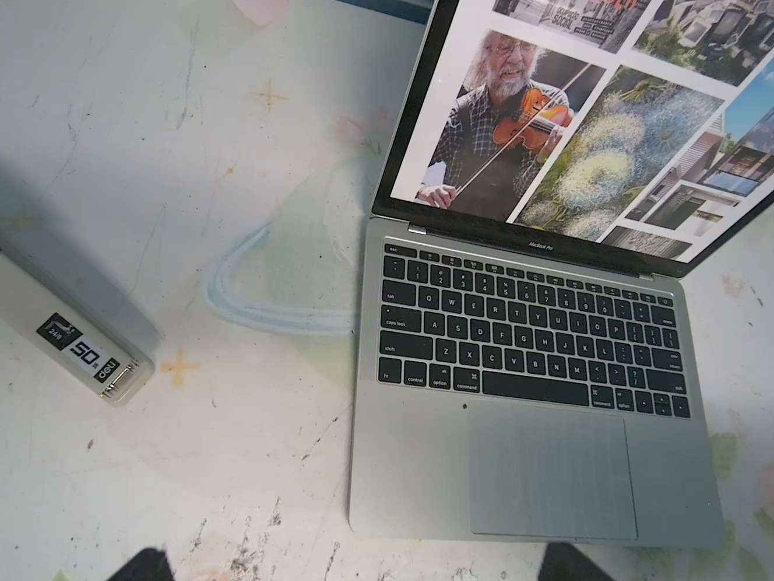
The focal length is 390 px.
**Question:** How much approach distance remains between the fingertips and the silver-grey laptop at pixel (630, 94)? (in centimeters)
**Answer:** 21

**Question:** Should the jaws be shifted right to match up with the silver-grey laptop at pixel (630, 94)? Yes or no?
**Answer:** Yes.

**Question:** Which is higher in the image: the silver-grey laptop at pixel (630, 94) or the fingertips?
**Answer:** The silver-grey laptop at pixel (630, 94).

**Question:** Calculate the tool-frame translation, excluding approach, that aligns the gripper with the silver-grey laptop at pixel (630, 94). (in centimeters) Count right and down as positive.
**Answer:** 16, -10

